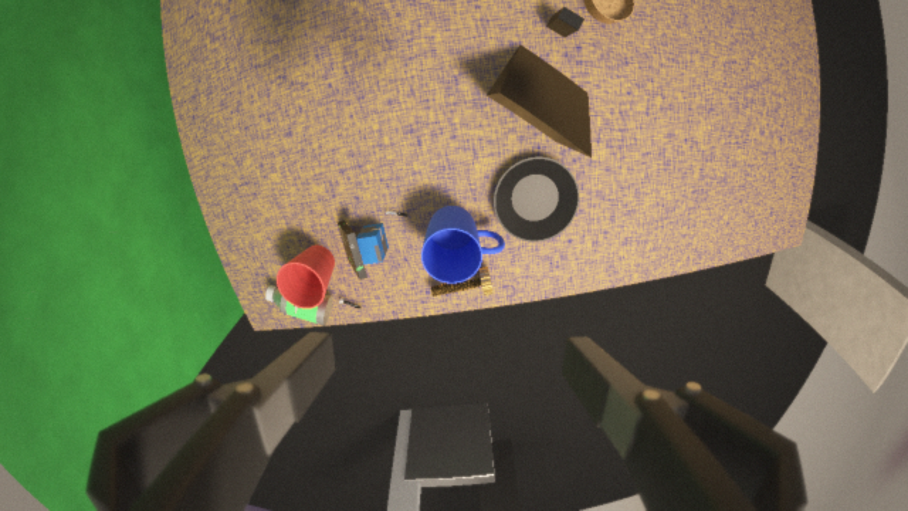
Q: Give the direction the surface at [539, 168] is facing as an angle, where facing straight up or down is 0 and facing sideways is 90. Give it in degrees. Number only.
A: 30
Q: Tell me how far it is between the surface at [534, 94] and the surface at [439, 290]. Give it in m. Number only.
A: 0.35
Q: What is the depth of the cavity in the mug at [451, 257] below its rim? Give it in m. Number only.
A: 0.10
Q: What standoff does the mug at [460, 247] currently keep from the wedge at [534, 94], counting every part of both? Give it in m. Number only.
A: 0.17
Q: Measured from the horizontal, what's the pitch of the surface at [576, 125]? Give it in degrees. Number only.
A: 57
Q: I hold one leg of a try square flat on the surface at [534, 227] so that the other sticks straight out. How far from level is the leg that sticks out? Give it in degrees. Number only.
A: 60
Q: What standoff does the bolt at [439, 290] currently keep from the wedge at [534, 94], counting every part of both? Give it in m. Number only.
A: 0.23
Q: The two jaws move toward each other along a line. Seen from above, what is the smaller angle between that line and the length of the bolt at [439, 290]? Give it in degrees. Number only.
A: 14
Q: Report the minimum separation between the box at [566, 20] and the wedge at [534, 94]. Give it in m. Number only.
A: 0.05
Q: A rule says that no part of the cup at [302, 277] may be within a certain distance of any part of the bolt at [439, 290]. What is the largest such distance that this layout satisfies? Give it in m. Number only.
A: 0.17
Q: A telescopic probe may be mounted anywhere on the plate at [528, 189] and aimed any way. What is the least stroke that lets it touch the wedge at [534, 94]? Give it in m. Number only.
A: 0.03
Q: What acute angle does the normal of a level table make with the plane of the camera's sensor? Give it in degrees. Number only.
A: 64
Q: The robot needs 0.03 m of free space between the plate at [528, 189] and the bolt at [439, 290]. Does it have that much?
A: Yes
